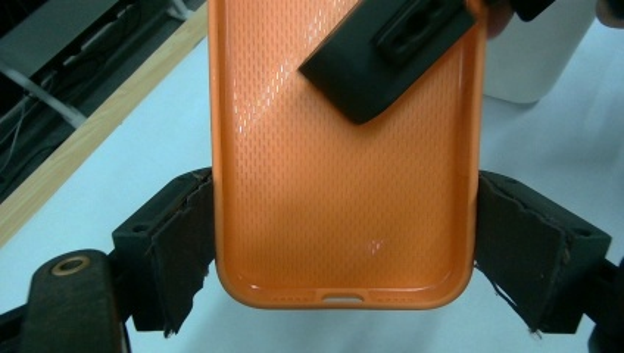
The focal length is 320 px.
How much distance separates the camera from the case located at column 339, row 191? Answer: 9.1 cm
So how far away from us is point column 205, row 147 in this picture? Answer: 30.7 cm
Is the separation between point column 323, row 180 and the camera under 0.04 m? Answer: no
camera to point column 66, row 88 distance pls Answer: 167.8 cm
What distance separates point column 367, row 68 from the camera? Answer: 7.2 cm
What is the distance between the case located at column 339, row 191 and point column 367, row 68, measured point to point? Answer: 3.5 cm
